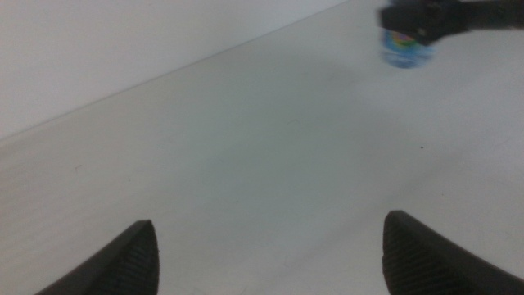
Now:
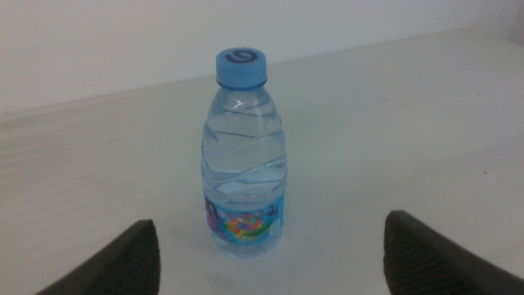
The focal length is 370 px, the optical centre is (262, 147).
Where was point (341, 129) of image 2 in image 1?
[296, 120]
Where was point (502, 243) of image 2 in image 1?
[439, 219]
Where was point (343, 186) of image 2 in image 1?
[301, 182]
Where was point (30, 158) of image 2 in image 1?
[6, 199]
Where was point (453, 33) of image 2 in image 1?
out of view
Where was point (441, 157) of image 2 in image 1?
[387, 137]
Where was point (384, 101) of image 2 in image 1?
[334, 80]
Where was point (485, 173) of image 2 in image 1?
[425, 148]
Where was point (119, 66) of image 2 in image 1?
[71, 86]
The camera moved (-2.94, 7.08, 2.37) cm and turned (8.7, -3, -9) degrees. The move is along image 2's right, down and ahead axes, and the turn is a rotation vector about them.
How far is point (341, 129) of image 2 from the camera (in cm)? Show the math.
Same point in image 1: (296, 120)
Lens distortion: small
Without the rotation = (296, 120) rotated by (-8.7, 3, 9) degrees = (315, 183)
Disparity in y = 183 − 129 = 54 px
Pixels from centre = 183 − 147 = 36 px
Depth = (focal length × move down − pixels from centre × move ahead) ÷ disparity = (370 × 7.08 − 36 × 2.37) ÷ 54 = (2619.6 − 85.32) ÷ 54 = 2534.28 ÷ 54 = 46.9 cm
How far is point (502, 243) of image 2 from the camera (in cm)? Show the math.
Same point in image 1: (439, 219)
Lens distortion: small
Without the rotation = (439, 219) rotated by (-8.7, 3, 9) degrees = (454, 313)
Disparity in y = 313 − 243 = 70 px
Pixels from centre = 313 − 147 = 166 px
Depth = (focal length × move down − pixels from centre × move ahead) ÷ disparity = (370 × 7.08 − 166 × 2.37) ÷ 70 = (2619.6 − 393.42) ÷ 70 = 2226.18 ÷ 70 = 31.8 cm
